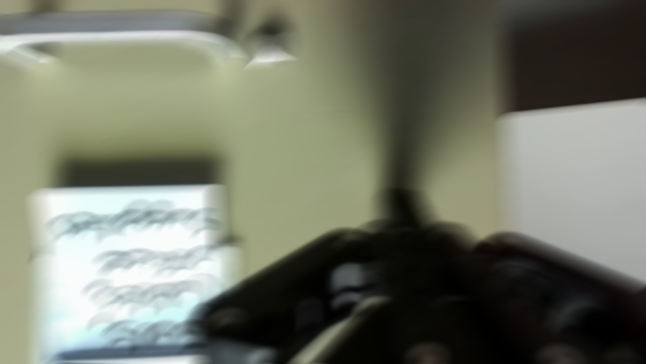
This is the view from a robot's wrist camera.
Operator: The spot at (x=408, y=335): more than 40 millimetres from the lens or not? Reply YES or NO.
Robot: YES
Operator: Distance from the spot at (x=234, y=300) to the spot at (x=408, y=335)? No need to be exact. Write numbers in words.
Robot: forty-three millimetres
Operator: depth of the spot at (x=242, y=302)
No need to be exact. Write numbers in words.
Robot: ninety-one millimetres
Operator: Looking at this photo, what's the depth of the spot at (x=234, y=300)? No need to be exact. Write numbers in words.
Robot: ninety-two millimetres
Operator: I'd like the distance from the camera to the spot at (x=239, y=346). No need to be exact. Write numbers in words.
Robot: eighty-three millimetres
